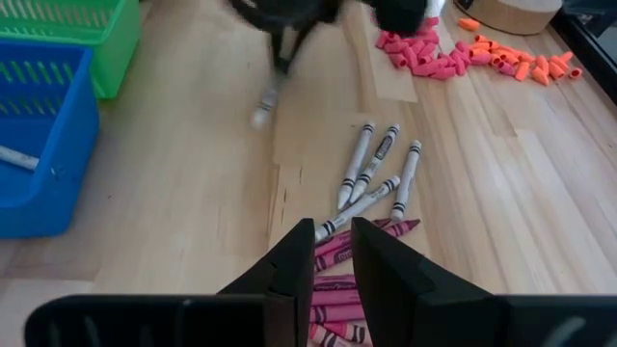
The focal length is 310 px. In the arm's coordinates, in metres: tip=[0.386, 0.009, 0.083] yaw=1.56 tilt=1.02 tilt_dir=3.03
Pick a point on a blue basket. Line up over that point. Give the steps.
Blue basket: pixel (48, 101)
Going straight down, the gripper lands at: (300, 301)
Offset right in the image: about -0.177 m
Offset up in the image: about 0.114 m
Image right, in the arm's axes = (cos(yaw), sin(yaw)) = (cos(1.56), sin(1.56)) = (0.011, 1.000)
Image up, in the arm's axes = (-sin(yaw), cos(yaw)) = (-1.000, 0.011)
Move = offset right * image right + offset up * image up = -0.177 * (0.011, 1.000) + 0.114 * (-1.000, 0.011) = (-0.116, -0.176) m
Goal = tip + move = (0.386, 0.009) + (-0.116, -0.176) = (0.270, -0.167) m
Length of the move = sqrt((-0.116)^2 + (-0.176)^2) = 0.211 m
Lined up before moving (within 0.02 m)? 0.211 >= 0.02, so no
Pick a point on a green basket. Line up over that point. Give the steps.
Green basket: pixel (93, 23)
Going straight down, the gripper lands at: (300, 301)
Offset right in the image: about -0.194 m
Offset up in the image: about 0.223 m
Image right, in the arm's axes = (cos(yaw), sin(yaw)) = (cos(1.56), sin(1.56)) = (0.011, 1.000)
Image up, in the arm's axes = (-sin(yaw), cos(yaw)) = (-1.000, 0.011)
Move = offset right * image right + offset up * image up = -0.194 * (0.011, 1.000) + 0.223 * (-1.000, 0.011) = (-0.225, -0.192) m
Goal = tip + move = (0.386, 0.009) + (-0.225, -0.192) = (0.161, -0.183) m
Length of the move = sqrt((-0.225)^2 + (-0.192)^2) = 0.296 m
Lined up before moving (within 0.02 m)? 0.296 >= 0.02, so no
